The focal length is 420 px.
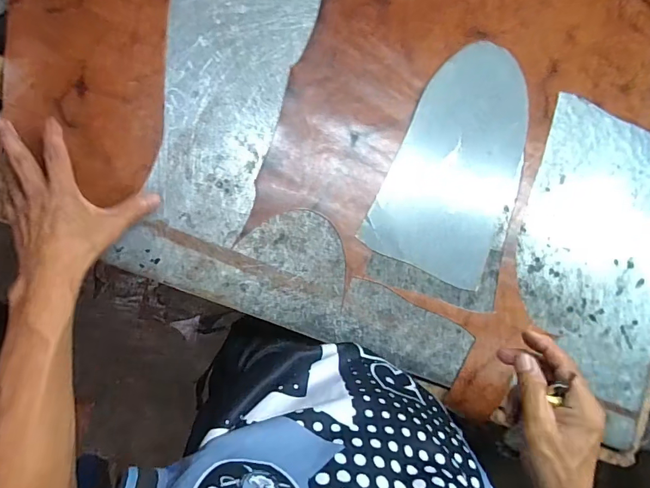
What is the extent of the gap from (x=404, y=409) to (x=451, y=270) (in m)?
0.215

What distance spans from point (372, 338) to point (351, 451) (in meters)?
0.206

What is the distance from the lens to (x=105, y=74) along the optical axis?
1.505 ft

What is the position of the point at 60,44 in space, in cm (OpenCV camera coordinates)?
(-28.5, -21.4, 45.3)

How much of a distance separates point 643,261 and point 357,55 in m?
0.465

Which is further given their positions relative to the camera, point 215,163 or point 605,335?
point 605,335

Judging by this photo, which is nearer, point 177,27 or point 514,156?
point 177,27

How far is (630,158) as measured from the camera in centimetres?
57.2

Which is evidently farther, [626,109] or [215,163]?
[626,109]

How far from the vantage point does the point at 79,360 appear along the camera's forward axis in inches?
50.55

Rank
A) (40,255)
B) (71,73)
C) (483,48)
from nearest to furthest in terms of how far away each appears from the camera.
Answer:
1. (40,255)
2. (71,73)
3. (483,48)

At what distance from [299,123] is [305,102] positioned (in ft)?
0.082

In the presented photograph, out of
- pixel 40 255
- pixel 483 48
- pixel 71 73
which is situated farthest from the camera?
pixel 483 48

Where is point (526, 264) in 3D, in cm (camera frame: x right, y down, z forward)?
(26.0, 2.6, 54.5)

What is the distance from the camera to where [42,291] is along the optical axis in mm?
365

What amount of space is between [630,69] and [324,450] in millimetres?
624

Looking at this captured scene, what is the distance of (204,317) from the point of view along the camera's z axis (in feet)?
4.418

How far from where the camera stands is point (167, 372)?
4.394 ft

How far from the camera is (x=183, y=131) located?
47.9 cm

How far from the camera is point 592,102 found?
22.22 inches

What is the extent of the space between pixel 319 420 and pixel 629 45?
625 mm

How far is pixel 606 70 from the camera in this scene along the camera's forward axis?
0.566 metres

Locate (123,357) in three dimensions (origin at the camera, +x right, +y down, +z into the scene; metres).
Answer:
(-0.631, 0.356, 1.322)
